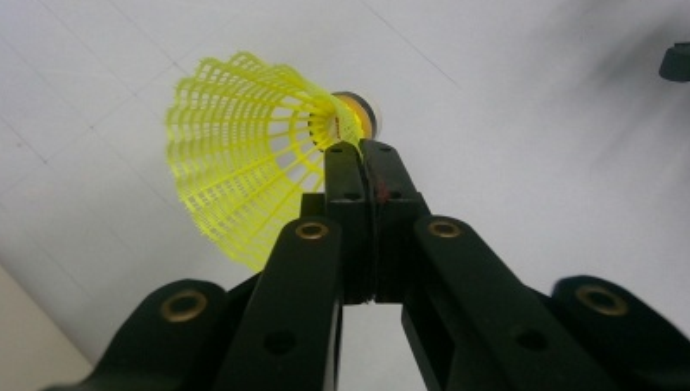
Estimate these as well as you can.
- How far into the scene is the point at [370, 147], counting from the camera? Measure in millimeters.
- 125 mm.
- How far is the point at [638, 141] to the point at [497, 154]? Measure in millimeters.
- 106 mm.
- Quick one: depth of the point at [497, 154]? Measure in millimeters.
- 242 mm.
- Tell me the distance from the viewpoint to the point at [493, 101]. Measure in millimeters.
- 251 mm.
- In this picture, how far from the camera is the point at [78, 265]? Measure in millimeters.
- 191 mm.
- Give the 3D distance separating the point at [493, 101] and the point at [408, 241]. Measure in millimeters.
- 202 mm.
